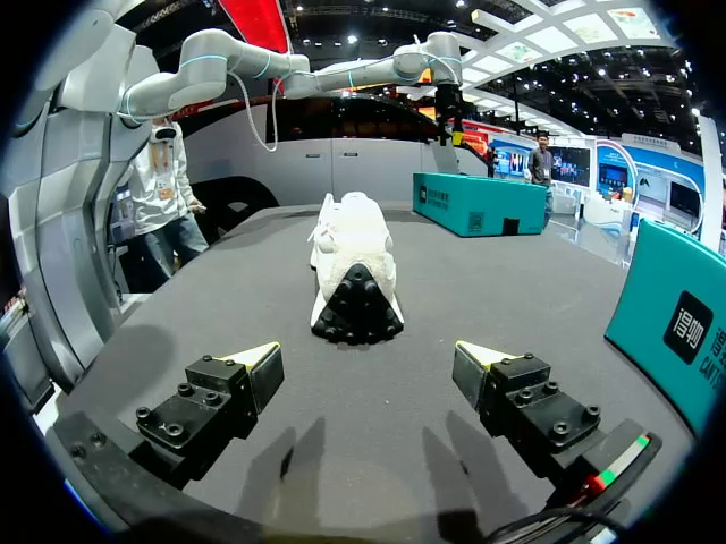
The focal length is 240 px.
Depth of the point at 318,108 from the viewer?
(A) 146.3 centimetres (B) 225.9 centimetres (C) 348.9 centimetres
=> (B)
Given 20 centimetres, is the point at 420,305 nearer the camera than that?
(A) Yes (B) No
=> (B)
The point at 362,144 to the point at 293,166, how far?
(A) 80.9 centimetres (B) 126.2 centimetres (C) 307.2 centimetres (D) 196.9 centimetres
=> (A)
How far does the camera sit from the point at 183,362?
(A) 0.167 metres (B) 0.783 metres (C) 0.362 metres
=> (A)
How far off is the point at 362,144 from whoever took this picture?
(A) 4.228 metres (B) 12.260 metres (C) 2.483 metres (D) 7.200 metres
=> (C)
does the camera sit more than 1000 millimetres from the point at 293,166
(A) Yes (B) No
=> (A)
